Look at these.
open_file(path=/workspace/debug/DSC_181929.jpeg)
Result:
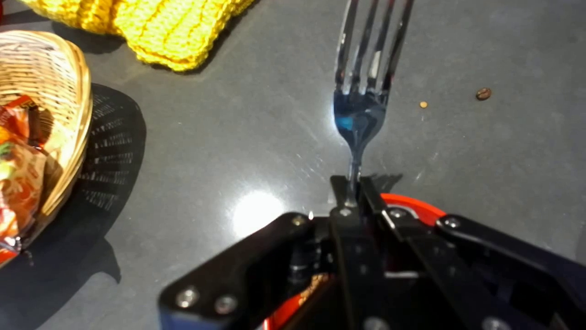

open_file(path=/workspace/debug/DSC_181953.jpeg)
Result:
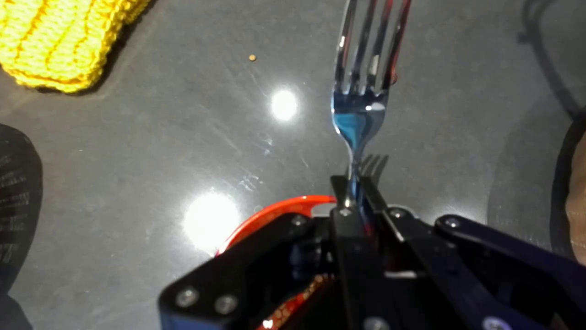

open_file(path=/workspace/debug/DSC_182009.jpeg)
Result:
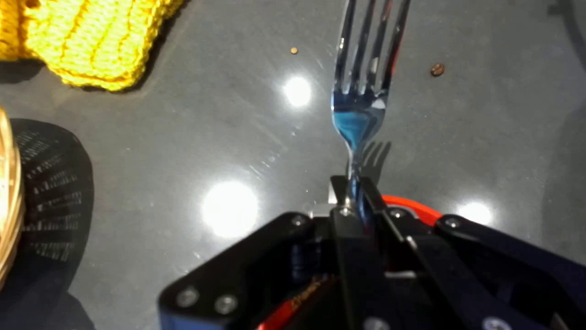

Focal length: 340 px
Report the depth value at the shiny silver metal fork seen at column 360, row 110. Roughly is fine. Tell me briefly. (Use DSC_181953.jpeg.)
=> Maybe 150 millimetres.
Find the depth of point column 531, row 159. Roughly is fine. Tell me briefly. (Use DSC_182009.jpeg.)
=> The depth is 263 millimetres.
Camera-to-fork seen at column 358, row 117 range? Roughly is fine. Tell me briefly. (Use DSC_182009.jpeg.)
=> Maybe 150 millimetres.
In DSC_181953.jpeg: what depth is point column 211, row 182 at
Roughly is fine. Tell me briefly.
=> It's 259 millimetres away.
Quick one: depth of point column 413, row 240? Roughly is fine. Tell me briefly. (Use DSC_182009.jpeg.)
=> Looks like 102 millimetres.
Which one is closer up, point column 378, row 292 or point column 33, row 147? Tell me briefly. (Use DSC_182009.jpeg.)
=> Point column 378, row 292 sits closer.
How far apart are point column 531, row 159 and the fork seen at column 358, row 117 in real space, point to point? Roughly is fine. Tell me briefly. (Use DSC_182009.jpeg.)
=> My estimate is 194 millimetres.
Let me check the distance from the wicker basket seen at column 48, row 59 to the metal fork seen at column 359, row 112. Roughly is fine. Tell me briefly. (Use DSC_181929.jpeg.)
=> Straight line: 236 millimetres.
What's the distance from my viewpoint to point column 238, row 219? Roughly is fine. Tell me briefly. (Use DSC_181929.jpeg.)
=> 263 millimetres from the camera.
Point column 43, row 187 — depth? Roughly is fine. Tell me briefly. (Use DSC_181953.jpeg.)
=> The depth is 252 millimetres.
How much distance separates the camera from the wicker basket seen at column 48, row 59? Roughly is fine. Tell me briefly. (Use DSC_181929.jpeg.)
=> Maybe 246 millimetres.
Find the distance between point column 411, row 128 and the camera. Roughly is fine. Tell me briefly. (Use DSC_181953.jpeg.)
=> About 278 millimetres.
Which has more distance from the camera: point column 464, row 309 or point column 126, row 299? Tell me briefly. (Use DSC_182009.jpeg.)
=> Point column 126, row 299 lies farther out.
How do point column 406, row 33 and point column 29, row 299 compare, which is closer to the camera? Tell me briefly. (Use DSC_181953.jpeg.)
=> Pretty sure it's point column 29, row 299.
